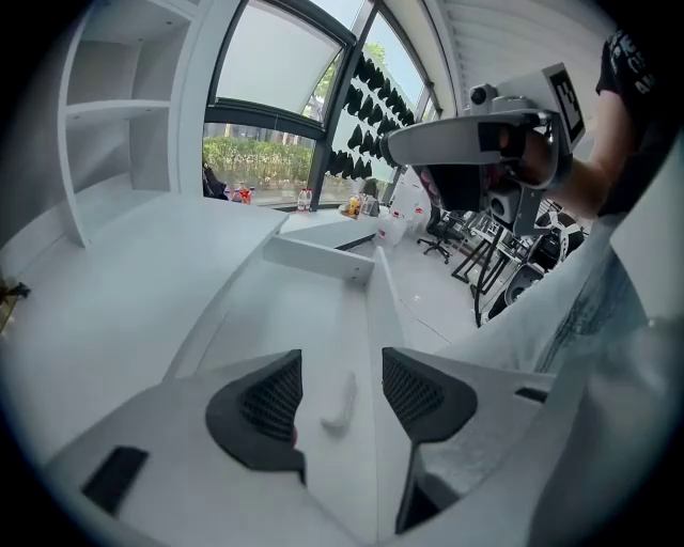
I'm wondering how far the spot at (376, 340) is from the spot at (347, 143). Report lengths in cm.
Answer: 178.7 centimetres
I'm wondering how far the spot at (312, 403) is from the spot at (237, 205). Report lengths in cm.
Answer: 44.5 centimetres
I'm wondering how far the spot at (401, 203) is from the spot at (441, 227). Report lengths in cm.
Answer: 100.4 centimetres
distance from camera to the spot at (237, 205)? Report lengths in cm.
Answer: 34.3 centimetres
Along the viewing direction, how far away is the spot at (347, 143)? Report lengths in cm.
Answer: 137.2 centimetres
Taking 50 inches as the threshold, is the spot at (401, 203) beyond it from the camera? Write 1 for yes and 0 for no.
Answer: 1
